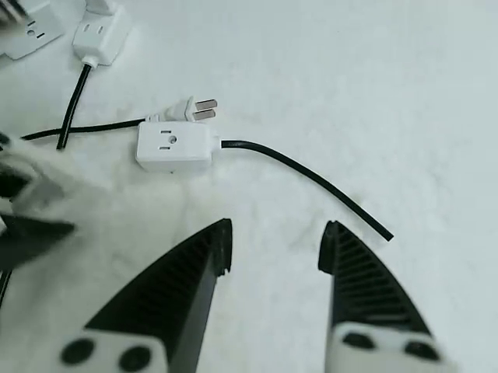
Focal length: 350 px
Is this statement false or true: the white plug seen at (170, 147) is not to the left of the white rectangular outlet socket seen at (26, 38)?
True
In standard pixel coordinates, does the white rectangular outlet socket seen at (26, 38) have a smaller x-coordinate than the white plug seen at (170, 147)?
Yes
